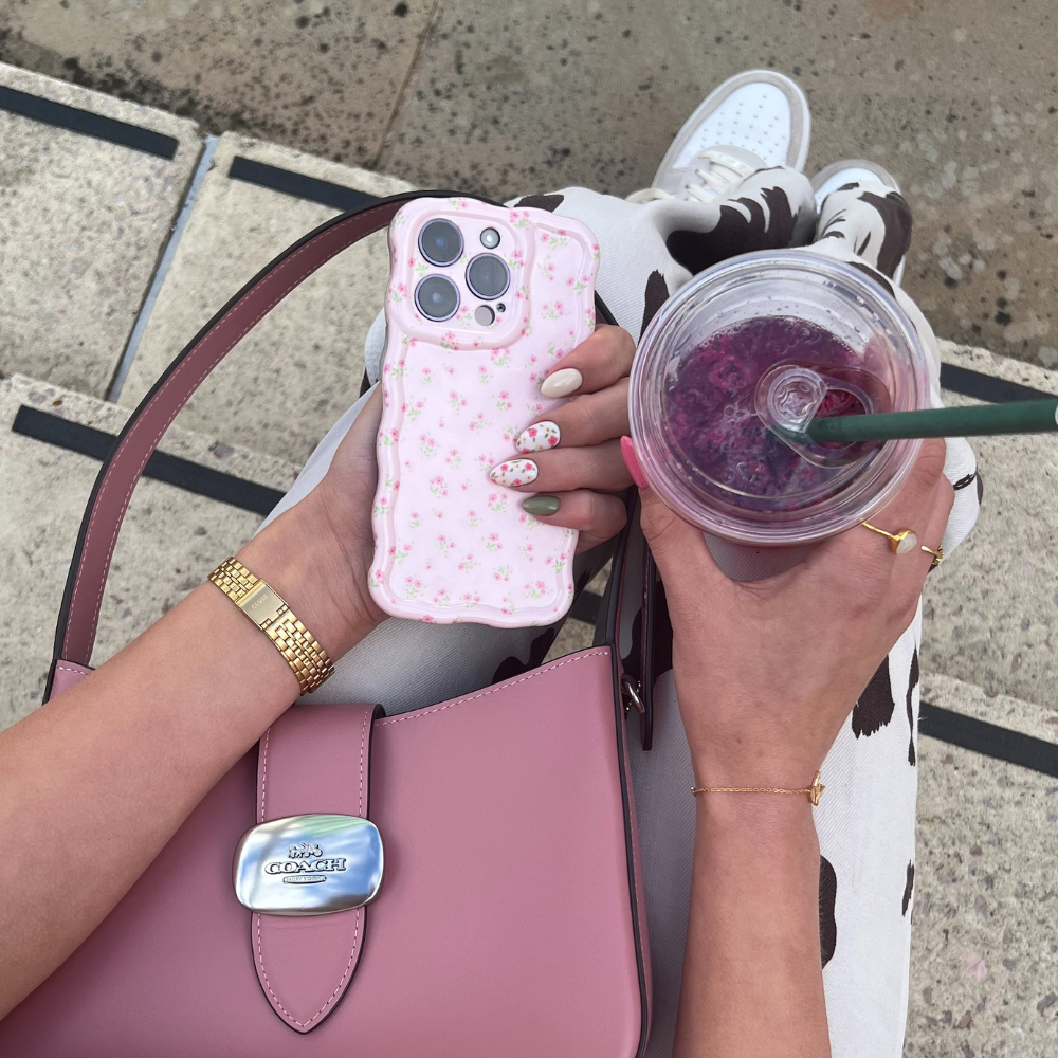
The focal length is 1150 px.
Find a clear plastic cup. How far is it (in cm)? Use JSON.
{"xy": [733, 398], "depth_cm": 39.5}
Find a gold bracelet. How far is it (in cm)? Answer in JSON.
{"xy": [275, 622], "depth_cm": 43.6}
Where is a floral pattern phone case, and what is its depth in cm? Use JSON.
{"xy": [472, 407], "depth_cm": 42.6}
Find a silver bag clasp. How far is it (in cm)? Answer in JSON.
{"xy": [308, 864], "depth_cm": 40.2}
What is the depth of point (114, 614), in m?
0.67
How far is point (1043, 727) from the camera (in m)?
0.65
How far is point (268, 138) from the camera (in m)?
0.76
